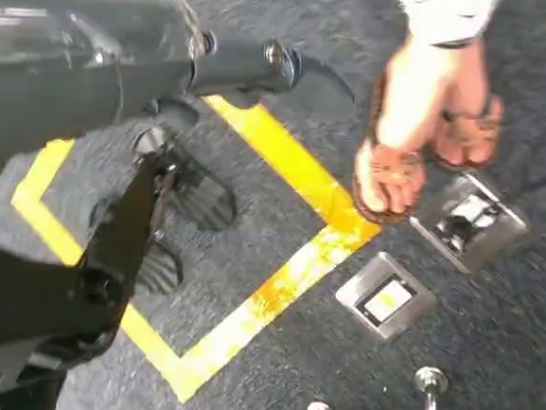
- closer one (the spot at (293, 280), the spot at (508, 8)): the spot at (508, 8)
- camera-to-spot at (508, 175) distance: 60.0 centimetres
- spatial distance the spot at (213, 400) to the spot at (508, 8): 88.6 centimetres
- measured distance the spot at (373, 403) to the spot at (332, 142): 48.2 centimetres
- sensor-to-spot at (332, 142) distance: 67.6 centimetres
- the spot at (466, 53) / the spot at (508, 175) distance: 22.7 centimetres
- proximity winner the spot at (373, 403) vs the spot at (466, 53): the spot at (466, 53)
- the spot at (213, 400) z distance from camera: 88.1 centimetres
